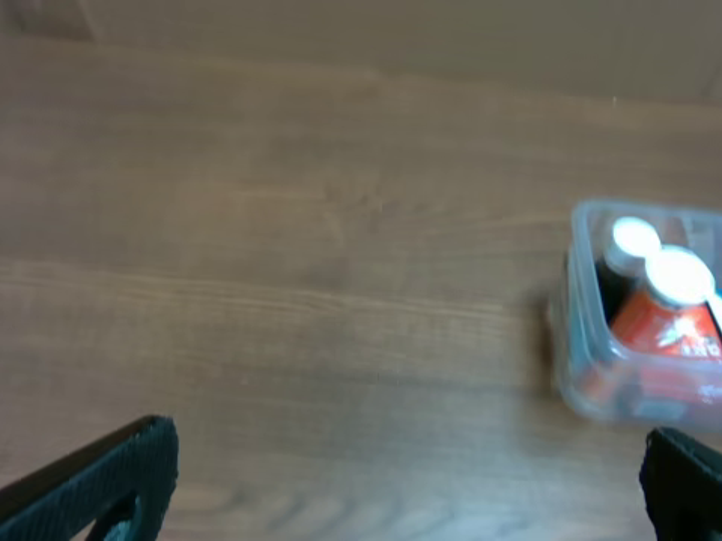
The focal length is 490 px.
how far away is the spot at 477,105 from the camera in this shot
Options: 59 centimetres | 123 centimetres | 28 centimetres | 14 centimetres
59 centimetres
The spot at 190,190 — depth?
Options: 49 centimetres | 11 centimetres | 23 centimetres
49 centimetres
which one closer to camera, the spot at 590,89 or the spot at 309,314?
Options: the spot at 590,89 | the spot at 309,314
the spot at 309,314
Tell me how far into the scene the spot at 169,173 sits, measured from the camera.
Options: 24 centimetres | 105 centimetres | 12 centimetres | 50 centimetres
50 centimetres
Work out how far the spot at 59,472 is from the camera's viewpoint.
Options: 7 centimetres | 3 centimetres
7 centimetres
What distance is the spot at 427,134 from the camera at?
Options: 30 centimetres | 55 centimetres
55 centimetres
